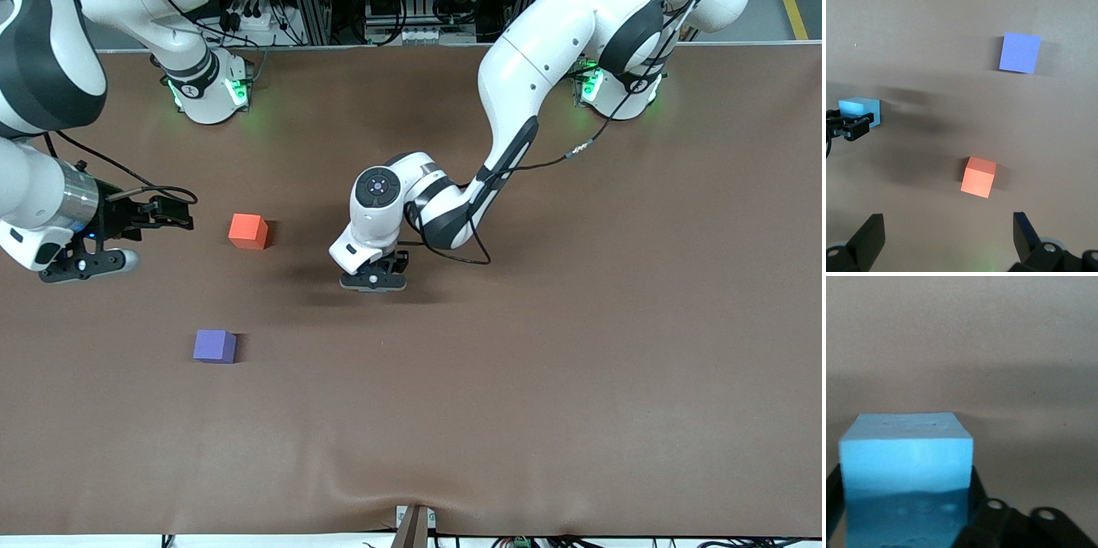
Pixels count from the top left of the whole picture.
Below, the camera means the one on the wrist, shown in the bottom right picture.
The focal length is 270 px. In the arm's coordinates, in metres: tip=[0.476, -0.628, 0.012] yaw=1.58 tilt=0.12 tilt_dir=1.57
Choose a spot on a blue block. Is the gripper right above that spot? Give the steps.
Blue block: pixel (906, 455)
Going straight down, the gripper lands at: (906, 486)
Offset right in the picture ~ -0.002 m
Offset up in the picture ~ 0.033 m
Picture right, in the arm's axes = (cos(yaw), sin(yaw)) = (cos(1.58), sin(1.58)) = (-0.009, 1.000)
Picture up, in the arm's axes = (-sin(yaw), cos(yaw)) = (-1.000, -0.009)
Move = offset right * picture right + offset up * picture up = -0.002 * (-0.009, 1.000) + 0.033 * (-1.000, -0.009) = (-0.033, -0.002) m
Goal = tip + move = (0.476, -0.628) + (-0.033, -0.002) = (0.443, -0.630) m
Length of the move = sqrt((-0.033)**2 + (-0.002)**2) = 0.033 m
Lined up (within 0.02 m)? 0.033 >= 0.02, so no
